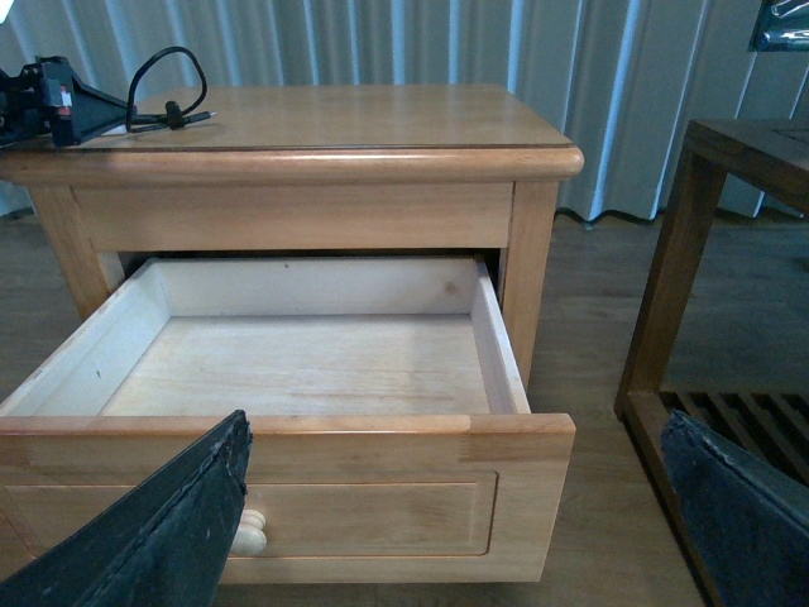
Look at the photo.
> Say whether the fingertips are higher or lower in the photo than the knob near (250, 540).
higher
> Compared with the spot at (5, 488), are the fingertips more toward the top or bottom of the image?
top
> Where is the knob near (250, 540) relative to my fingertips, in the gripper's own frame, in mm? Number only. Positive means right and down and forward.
(-95, 184, 103)
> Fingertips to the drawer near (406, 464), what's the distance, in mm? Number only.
186
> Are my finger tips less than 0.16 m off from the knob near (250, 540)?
no
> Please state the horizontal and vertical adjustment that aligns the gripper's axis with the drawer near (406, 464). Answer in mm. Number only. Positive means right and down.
(-8, 142)
